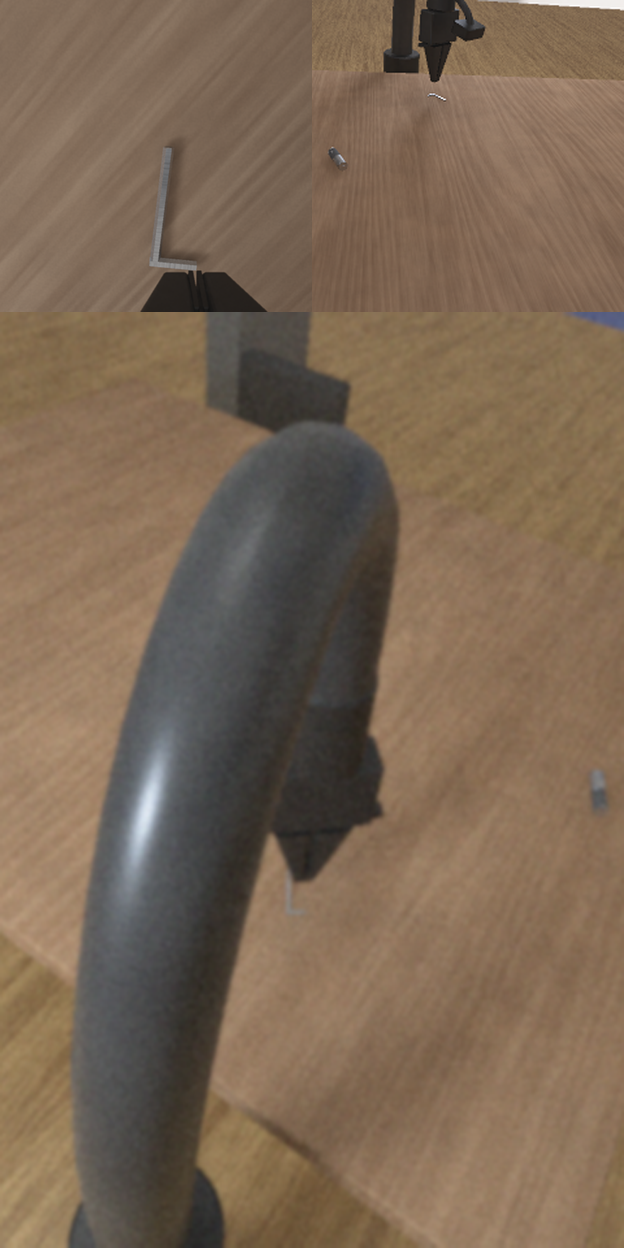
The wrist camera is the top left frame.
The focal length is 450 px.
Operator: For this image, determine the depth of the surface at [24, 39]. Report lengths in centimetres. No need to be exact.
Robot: 14
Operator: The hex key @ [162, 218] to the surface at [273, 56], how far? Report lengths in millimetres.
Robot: 61
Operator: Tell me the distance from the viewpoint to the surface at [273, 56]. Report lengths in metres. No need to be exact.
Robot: 0.14
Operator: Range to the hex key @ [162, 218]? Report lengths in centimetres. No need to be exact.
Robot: 15
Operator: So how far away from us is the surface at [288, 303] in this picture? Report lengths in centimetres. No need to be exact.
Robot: 16
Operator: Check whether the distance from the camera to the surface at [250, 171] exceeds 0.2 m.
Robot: No.
